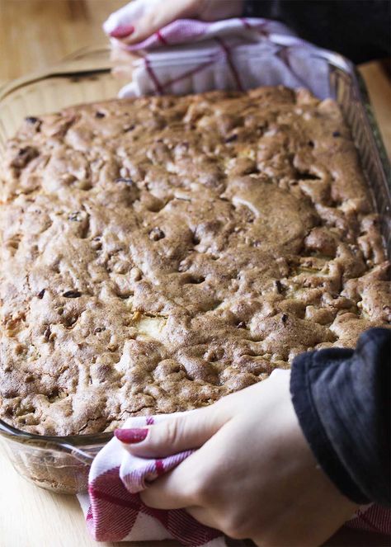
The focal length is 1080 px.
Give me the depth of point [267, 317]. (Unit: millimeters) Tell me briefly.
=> Looks like 590 millimeters.
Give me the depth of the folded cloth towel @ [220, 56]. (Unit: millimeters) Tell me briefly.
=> Looks like 770 millimeters.
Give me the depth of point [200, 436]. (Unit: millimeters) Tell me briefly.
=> Looks like 499 millimeters.
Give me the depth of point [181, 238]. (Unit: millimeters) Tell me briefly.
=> Looks like 639 millimeters.
